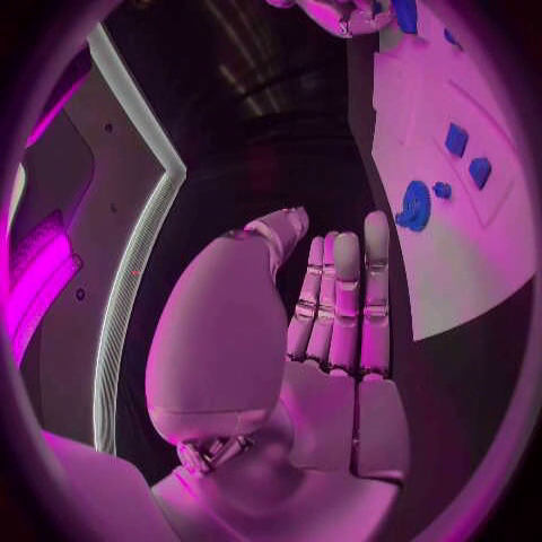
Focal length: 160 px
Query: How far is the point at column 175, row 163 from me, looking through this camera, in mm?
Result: It's about 1333 millimetres away.
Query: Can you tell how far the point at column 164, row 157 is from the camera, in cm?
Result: The camera is 120.4 centimetres from the point at column 164, row 157.
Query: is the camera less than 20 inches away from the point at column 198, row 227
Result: No
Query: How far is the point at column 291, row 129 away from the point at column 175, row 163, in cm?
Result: Approximately 126.7 centimetres.
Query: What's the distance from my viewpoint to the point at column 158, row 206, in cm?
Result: The point at column 158, row 206 sits about 121.6 centimetres away.
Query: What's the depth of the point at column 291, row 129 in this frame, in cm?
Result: I'd estimate 107.6 centimetres.
